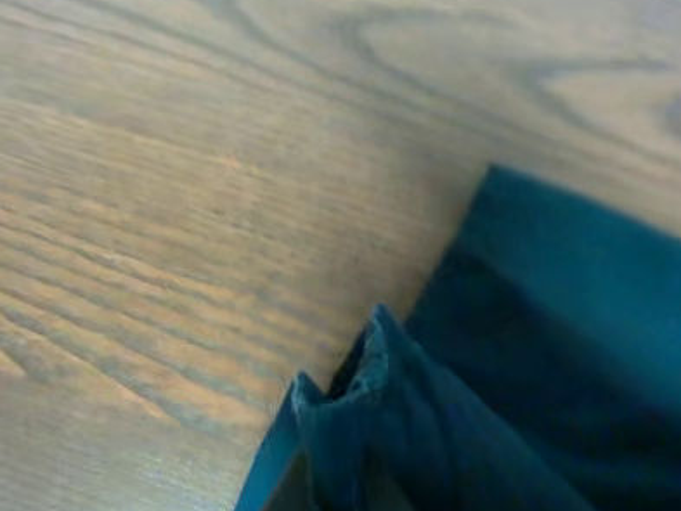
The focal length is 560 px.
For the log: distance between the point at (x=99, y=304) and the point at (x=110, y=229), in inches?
Roughly 1.6 inches.
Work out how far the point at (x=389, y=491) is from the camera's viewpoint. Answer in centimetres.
Maybe 7.4 centimetres.
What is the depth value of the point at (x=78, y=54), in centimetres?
Roughly 33.2 centimetres.
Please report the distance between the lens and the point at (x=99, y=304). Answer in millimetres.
About 277 millimetres from the camera.
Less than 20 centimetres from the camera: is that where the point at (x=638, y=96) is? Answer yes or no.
no
